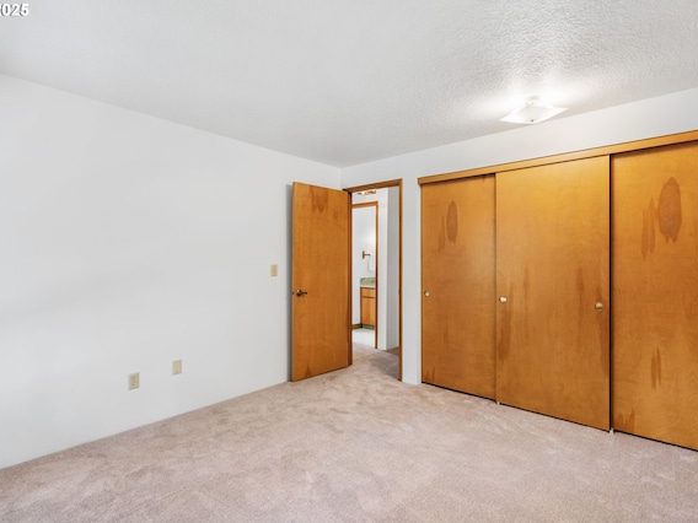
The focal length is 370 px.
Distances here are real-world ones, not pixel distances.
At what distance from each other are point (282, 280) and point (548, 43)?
9.51 feet

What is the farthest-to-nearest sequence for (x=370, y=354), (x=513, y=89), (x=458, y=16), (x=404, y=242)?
(x=370, y=354) > (x=404, y=242) > (x=513, y=89) > (x=458, y=16)

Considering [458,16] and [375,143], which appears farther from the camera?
[375,143]

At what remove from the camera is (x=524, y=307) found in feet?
9.64

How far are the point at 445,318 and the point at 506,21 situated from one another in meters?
2.45

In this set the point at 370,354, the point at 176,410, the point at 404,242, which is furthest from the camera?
the point at 370,354

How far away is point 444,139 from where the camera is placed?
3.29m

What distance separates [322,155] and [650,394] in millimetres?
3370

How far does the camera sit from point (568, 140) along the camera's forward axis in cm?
273

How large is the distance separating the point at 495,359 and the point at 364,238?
408 centimetres

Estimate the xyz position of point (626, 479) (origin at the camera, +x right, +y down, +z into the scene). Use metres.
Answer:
(1.53, 1.20, 1.97)

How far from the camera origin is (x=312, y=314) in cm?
389

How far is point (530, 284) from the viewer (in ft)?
9.53

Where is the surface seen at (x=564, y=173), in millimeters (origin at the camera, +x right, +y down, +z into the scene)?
(1643, -667, 2736)

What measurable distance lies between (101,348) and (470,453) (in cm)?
255

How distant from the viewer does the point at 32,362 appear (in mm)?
2346

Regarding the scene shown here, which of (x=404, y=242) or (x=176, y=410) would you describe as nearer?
(x=176, y=410)

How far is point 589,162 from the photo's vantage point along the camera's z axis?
2625 millimetres

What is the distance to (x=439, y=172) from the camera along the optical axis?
3.48 m

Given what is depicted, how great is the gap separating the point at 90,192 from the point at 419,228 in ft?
8.76

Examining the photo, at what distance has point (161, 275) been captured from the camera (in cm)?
293

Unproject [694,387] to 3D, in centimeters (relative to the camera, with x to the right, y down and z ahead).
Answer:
(219, 80, 224)

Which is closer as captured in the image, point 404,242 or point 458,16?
point 458,16
